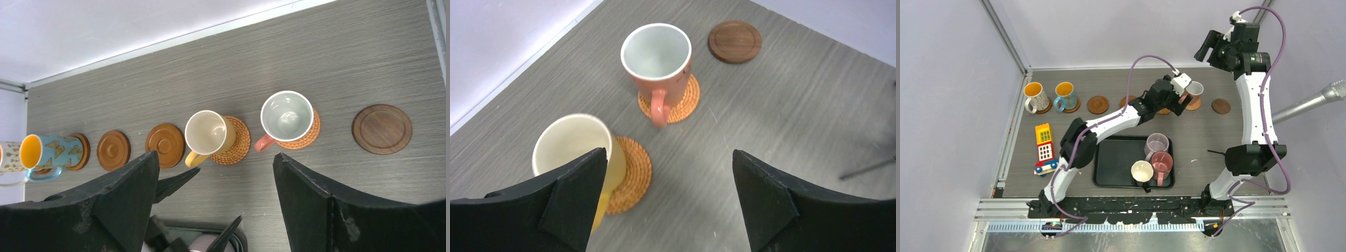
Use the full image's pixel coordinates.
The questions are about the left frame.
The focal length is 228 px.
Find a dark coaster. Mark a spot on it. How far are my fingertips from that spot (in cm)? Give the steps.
Where the fingertips would meet: pixel (215, 156), depth ≈ 14.9 cm
Dark coaster: pixel (381, 128), depth ≈ 40.3 cm
Forward = object depth − fingertip depth = 40.3 − 14.9 = 25.4 cm
Right of the fingertips ≈ 29.3 cm
Down from the fingertips ≈ -1.8 cm
Straight-line distance = √(forward² + right² + down²) = √(25.4² + 29.3² + (-1.8)²) = 38.8 cm
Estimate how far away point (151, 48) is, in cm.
61.0
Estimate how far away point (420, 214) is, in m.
0.04
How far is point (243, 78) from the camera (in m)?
0.51
